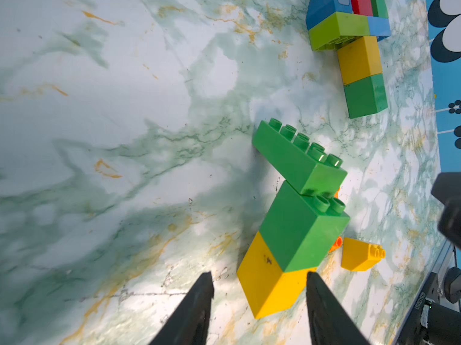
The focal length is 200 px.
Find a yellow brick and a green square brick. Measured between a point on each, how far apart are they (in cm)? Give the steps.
Yellow brick: at (273, 288), depth ~ 11.6 cm
Green square brick: at (305, 221), depth ~ 10.6 cm
Gap in the image plane ~ 4.1 cm
Depth gap = 11.6 - 10.6 = 1.0 cm
Total distance = sqrt(gap in the image plane**2 + depth gap**2) = sqrt(4.1**2 + 1.0**2) = 4.2 cm
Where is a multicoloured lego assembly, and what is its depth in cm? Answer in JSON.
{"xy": [347, 24], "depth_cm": 19.0}
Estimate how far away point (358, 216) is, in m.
0.26
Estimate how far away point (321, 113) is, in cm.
21.5
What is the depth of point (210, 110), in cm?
13.9
